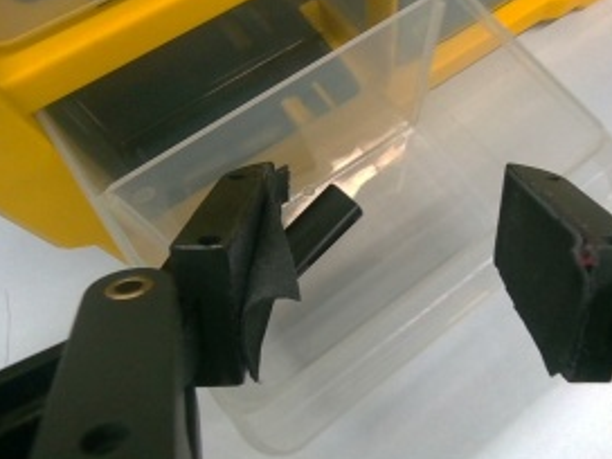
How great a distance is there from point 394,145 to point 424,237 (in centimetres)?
5.1

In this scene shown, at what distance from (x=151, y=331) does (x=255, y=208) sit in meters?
0.038

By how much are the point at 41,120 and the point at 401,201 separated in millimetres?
149

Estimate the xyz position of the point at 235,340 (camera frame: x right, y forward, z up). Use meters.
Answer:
(-0.012, 0.087, -0.019)

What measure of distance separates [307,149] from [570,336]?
4.68 inches

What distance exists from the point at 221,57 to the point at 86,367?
0.189m

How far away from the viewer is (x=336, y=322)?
212 millimetres

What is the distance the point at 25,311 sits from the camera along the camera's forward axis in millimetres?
228

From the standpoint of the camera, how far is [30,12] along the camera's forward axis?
0.116 metres

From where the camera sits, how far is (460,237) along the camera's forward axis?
0.220 meters

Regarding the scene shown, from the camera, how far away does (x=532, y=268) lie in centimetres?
9.5

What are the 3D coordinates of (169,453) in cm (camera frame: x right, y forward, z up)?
(-1.4, 5.2, -2.3)

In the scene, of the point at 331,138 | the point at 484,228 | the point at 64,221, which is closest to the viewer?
the point at 64,221

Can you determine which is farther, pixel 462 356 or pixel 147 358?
pixel 462 356

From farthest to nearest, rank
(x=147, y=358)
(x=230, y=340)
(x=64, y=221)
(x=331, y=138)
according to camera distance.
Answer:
(x=331, y=138) → (x=64, y=221) → (x=230, y=340) → (x=147, y=358)

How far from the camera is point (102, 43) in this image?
0.124m

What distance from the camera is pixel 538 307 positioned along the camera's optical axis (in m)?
0.093

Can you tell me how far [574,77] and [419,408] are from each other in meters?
0.189

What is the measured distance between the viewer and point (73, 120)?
0.162 m

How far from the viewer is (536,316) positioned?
93 millimetres

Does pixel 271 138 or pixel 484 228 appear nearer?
pixel 271 138

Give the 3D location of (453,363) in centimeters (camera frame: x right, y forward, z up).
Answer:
(6.3, 20.1, -5.7)

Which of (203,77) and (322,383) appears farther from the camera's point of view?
(203,77)
